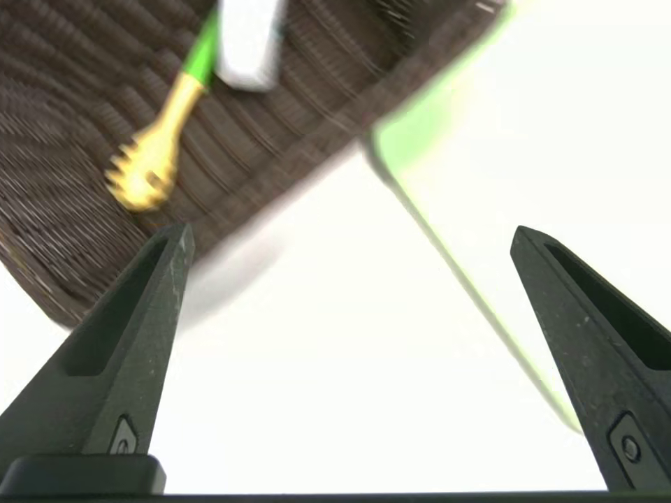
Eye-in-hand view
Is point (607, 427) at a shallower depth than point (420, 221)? yes
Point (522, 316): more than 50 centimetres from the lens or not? no
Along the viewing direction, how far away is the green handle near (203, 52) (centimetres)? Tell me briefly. The camera is separated from the green handle near (203, 52) by 32.0 centimetres.
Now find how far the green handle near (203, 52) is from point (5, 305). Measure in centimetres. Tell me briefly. Between point (5, 305) and the green handle near (203, 52), the distance is 26.1 centimetres.
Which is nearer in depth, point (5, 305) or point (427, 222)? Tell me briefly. For point (5, 305) versus point (427, 222), closer to the camera is point (427, 222).
